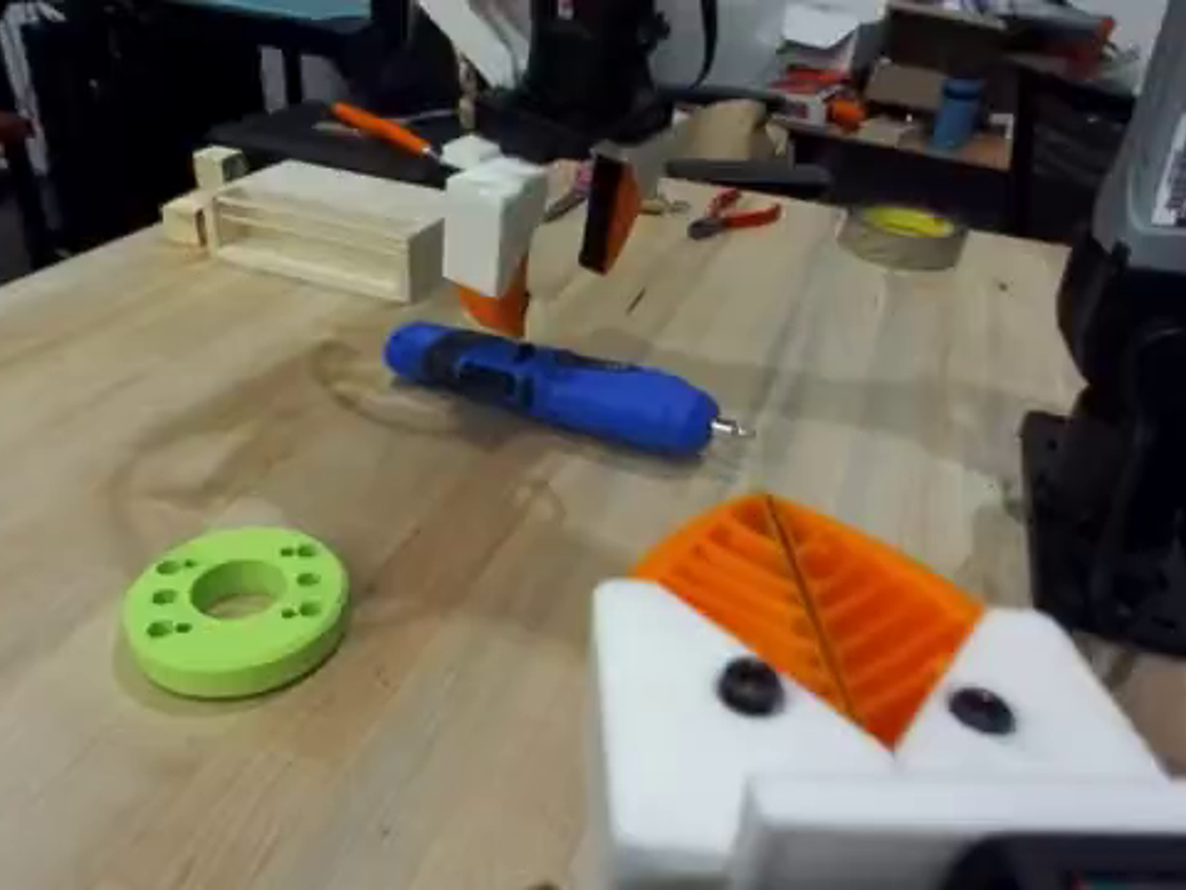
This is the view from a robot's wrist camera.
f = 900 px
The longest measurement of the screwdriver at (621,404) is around 22.7 cm.
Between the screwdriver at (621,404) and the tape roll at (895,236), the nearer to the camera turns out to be the screwdriver.
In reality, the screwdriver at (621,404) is 4.3 cm wide.
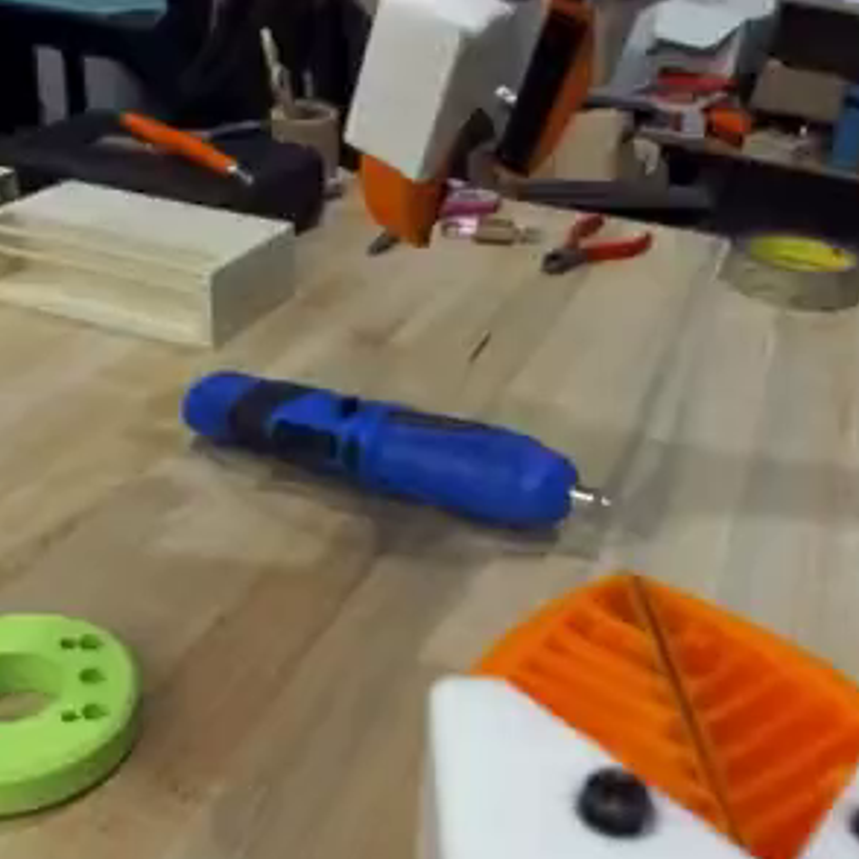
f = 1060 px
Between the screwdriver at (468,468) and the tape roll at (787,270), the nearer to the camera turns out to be the screwdriver.
